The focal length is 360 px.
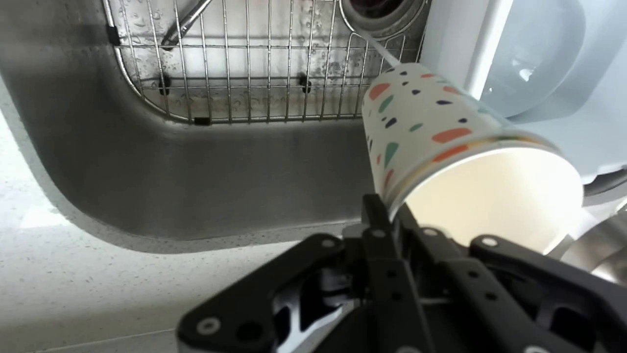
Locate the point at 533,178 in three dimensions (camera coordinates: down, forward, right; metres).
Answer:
(0.000, 0.180, 0.109)

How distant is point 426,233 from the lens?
0.127 meters

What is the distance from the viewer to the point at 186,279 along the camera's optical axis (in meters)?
0.369

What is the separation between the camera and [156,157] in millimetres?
437

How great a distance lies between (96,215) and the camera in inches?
12.67

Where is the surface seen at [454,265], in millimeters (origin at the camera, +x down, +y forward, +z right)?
(24, 100, 38)

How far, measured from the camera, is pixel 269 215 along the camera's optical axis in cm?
40.0

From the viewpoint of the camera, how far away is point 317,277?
11.4cm

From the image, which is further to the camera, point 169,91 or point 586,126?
point 586,126

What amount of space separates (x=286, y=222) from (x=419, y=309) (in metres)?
0.317

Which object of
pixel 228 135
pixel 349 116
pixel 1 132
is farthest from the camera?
pixel 349 116

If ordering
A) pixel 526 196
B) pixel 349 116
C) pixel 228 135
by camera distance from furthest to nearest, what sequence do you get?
pixel 349 116 → pixel 228 135 → pixel 526 196

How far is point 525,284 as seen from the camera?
109 mm

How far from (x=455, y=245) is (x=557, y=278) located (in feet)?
0.097

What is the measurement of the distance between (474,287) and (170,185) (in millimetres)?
381

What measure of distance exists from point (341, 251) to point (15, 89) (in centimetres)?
25.9

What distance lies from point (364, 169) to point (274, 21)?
22.4cm

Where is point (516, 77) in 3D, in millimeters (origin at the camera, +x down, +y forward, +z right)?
(-142, 508, 282)

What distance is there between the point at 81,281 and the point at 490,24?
44.3cm

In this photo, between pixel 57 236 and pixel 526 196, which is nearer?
pixel 526 196

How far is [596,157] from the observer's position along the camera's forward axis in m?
0.485

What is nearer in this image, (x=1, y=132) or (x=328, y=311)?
(x=328, y=311)

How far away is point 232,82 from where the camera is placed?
489mm
